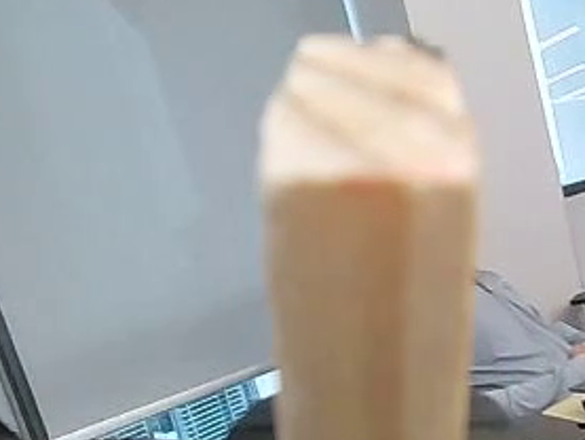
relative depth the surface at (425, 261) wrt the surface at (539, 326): -118 cm
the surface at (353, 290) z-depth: 5 cm
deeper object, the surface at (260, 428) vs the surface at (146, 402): The surface at (146, 402)
